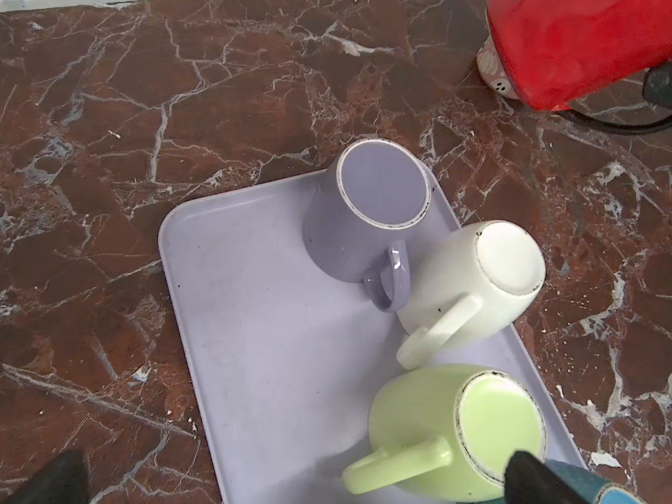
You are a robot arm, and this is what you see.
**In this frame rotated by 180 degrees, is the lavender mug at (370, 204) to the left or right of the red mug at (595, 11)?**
right

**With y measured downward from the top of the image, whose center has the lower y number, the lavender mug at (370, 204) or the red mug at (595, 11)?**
the red mug

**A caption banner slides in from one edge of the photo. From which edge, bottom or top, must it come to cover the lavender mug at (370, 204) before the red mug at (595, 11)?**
bottom

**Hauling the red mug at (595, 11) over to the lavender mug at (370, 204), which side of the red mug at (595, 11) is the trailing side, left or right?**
right

